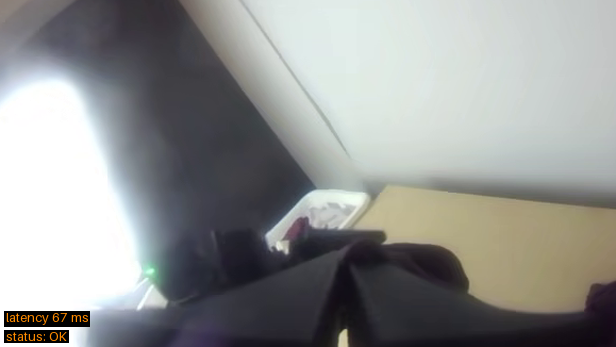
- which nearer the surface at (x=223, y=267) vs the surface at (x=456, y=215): the surface at (x=223, y=267)
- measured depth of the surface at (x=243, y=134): 180 cm
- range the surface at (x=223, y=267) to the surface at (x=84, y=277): 122 cm
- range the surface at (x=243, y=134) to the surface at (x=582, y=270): 160 cm
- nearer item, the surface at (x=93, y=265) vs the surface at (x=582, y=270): the surface at (x=582, y=270)
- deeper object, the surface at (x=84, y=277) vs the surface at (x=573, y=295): the surface at (x=84, y=277)
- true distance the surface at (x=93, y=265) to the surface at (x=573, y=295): 148 cm
